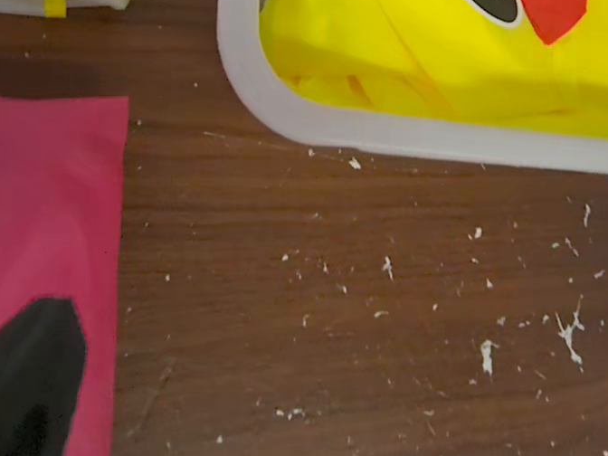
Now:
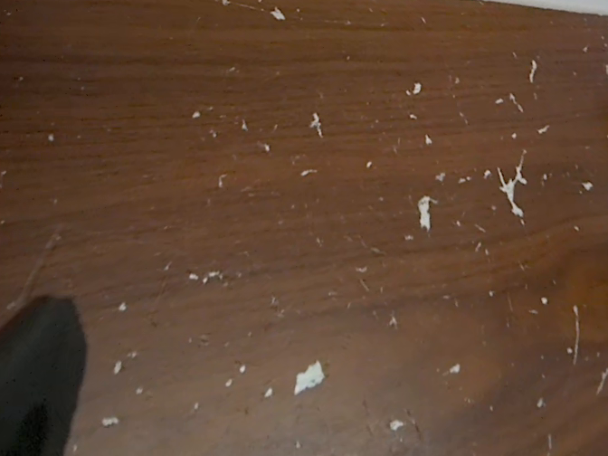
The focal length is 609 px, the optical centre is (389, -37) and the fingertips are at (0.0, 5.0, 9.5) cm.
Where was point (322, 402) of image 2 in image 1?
out of view
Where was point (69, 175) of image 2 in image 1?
[180, 313]
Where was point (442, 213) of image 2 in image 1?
[504, 357]
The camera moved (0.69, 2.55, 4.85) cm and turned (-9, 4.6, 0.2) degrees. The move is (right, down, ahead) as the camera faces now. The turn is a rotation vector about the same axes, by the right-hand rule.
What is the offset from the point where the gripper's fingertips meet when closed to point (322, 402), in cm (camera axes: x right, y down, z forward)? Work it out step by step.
Same point in image 1: out of view, so can't triangulate
Depth by eye ≈ 24.8 cm
Right of the camera ≈ -2.7 cm
Down from the camera ≈ 16.6 cm
Offset = (right, down, depth) - fingertips = (-2.7, 16.6, 24.8) - (0.0, 5.0, 9.5) = (-2.7, 11.6, 15.3) cm
Is that point where the fingertips would close? no
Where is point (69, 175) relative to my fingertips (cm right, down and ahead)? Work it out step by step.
Same point in image 1: (180, 313)
Lens distortion: small
With the camera's turn undone = (180, 313) rotated by (9, -4.6, -0.2) degrees = (142, 204)
Shift in x = 142 - 69 = 73 px
Pixels from centre = 142 - 389 = -247 px
Depth = (focal length · move right - pixels from centre · move ahead) / shift = (609 · 0.69 - (-247) · 4.85) / 73 = (420.21 - (-1197.95)) / 73 = 1618.16 / 73 = 22.2 cm
Right of the camera ≈ -11.7 cm
Down from the camera ≈ 7.2 cm
Offset = (right, down, depth) - fingertips = (-11.7, 7.2, 22.2) - (0.0, 5.0, 9.5) = (-11.7, 2.2, 12.7) cm
Is that point where the fingertips would close? no
